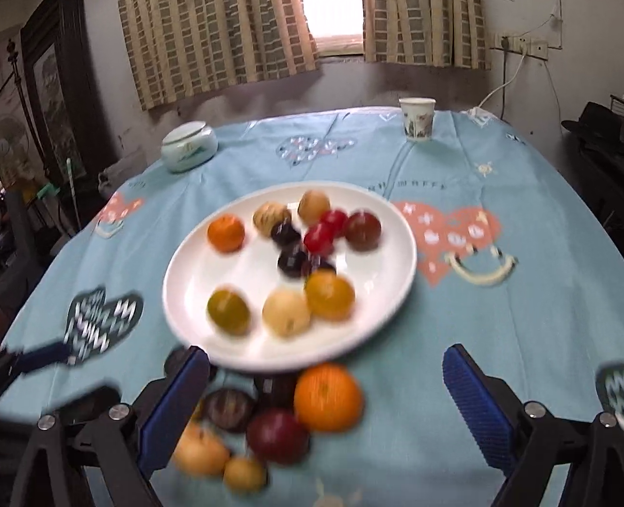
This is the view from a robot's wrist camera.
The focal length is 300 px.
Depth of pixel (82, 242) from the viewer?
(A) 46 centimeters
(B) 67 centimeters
A
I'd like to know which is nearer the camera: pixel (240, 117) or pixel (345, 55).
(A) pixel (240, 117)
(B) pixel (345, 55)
B
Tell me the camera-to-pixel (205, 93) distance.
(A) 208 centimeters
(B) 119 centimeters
B
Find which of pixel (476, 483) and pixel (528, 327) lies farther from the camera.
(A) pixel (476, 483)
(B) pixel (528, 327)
B
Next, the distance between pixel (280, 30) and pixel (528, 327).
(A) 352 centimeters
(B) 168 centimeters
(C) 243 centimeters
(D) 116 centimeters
D
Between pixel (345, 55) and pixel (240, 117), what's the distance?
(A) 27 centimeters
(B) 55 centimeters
B
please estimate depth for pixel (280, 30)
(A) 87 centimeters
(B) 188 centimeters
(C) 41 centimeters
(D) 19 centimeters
A
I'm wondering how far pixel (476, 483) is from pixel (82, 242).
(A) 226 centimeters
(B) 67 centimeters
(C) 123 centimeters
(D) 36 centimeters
B
